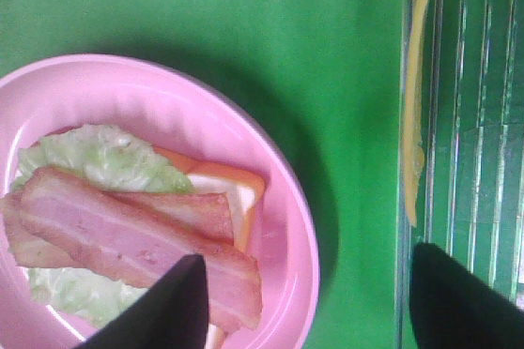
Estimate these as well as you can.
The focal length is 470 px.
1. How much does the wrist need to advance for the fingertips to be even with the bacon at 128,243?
11.6 cm
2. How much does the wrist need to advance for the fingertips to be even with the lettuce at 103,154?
13.3 cm
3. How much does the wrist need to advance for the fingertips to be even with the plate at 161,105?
14.4 cm
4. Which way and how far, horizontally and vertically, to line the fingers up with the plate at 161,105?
left by 7.1 cm; up by 1.1 cm
